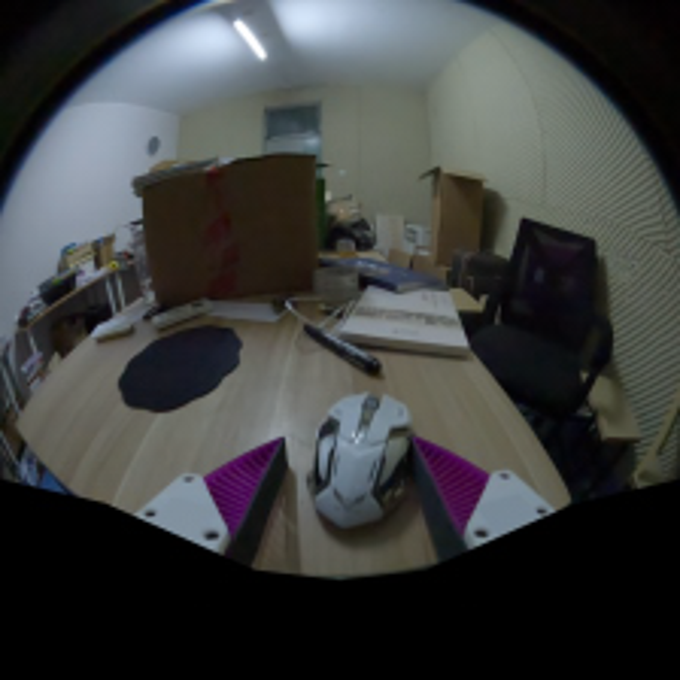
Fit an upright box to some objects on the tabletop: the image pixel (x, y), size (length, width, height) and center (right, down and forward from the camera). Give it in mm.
white computer mouse: [362, 447]; [98, 60, 44]; [14, 82, 169] mm

